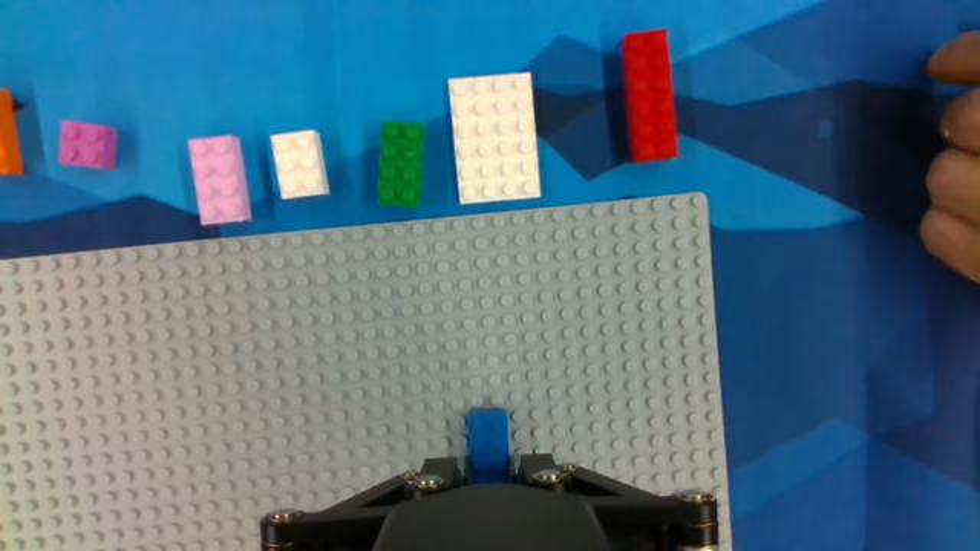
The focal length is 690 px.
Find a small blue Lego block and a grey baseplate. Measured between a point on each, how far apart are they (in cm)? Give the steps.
Small blue Lego block: pixel (487, 435), depth ≈ 27.1 cm
Grey baseplate: pixel (307, 352), depth ≈ 27.9 cm
Offset across the image ≈ 8.0 cm
Depth offset = 27.9 - 27.1 = 0.8 cm
Distance = sqrt(offset across the image^2 + depth offset^2) = sqrt(8.0^2 + 0.8^2) = 8.0 cm
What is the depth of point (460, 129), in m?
0.27
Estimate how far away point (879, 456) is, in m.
0.29
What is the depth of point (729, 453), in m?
0.29
